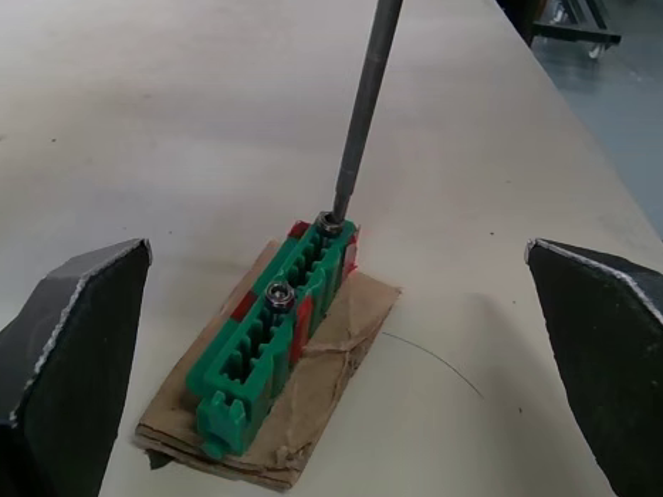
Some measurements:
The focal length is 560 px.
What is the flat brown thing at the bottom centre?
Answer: Cardboard
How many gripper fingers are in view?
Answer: There are two gripper fingers in view.
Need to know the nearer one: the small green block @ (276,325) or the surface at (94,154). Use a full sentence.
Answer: Between the surface at (94,154) and the small green block @ (276,325), the nearer to the camera turns out to be the small green block @ (276,325).
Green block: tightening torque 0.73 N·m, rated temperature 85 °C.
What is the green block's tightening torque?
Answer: The green block's tightening torque is 0.73 N·m.
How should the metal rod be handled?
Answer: Keep it steady and press gently.
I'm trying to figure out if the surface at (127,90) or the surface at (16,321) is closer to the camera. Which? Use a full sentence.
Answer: The surface at (127,90) and the surface at (16,321) differ in depth, and the closer of them is the surface at (16,321).
